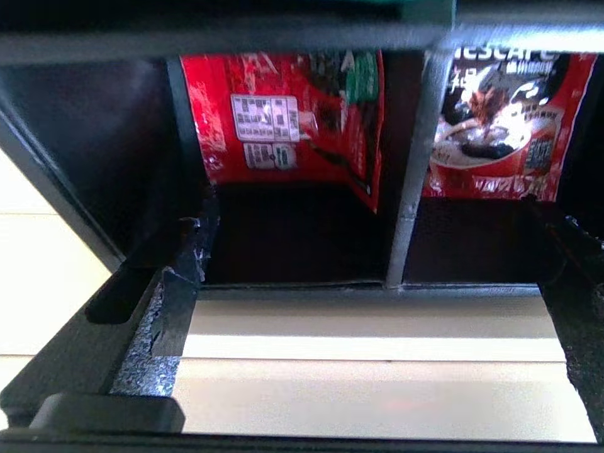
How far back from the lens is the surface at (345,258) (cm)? 14.1 centimeters
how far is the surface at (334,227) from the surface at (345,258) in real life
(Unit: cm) 1.4 centimeters
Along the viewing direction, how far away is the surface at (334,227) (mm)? 150 millimeters
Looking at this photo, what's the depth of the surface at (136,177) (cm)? 12.9 centimeters
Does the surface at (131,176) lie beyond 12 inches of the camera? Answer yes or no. no
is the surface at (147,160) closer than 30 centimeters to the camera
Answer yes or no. yes
